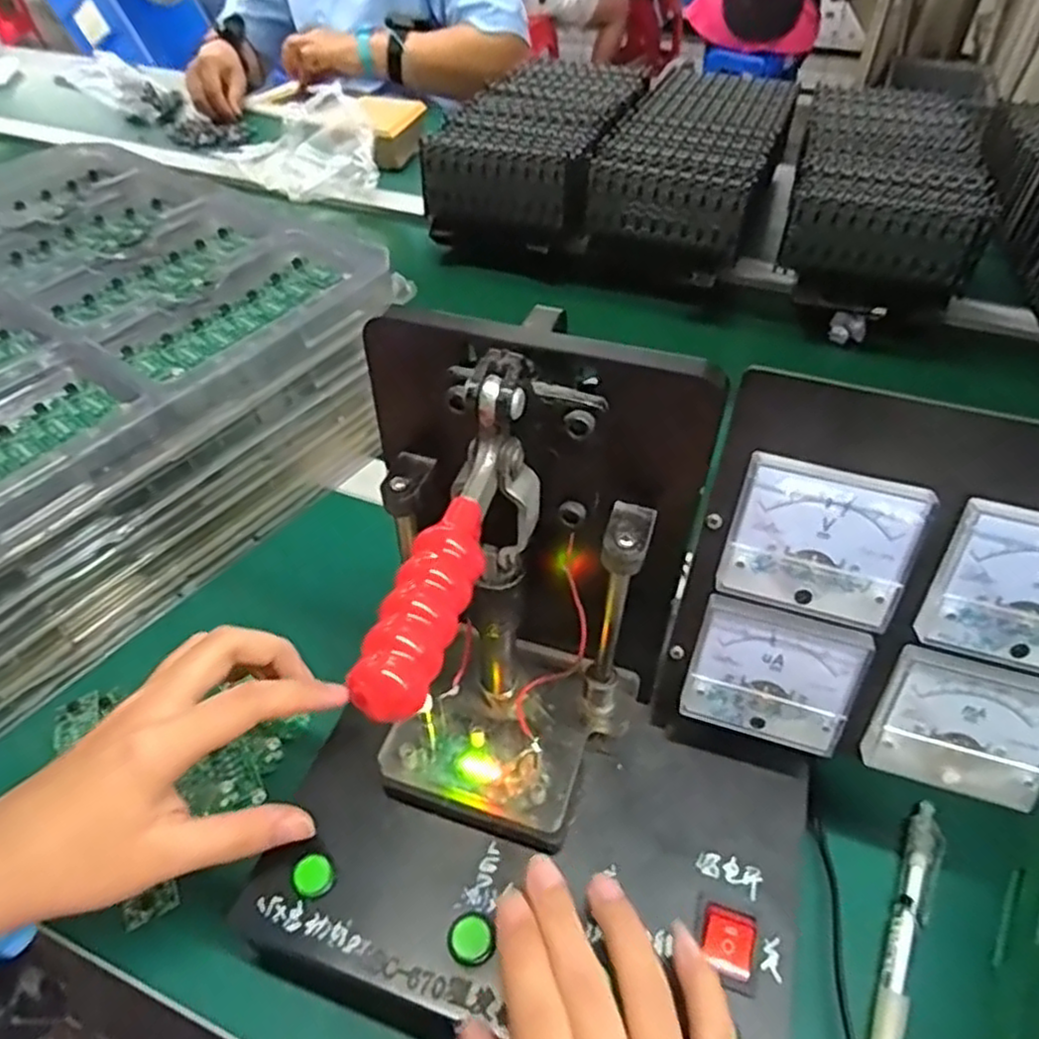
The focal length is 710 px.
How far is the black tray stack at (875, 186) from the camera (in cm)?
78.5
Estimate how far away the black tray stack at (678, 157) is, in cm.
81.6
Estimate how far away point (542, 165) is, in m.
0.809
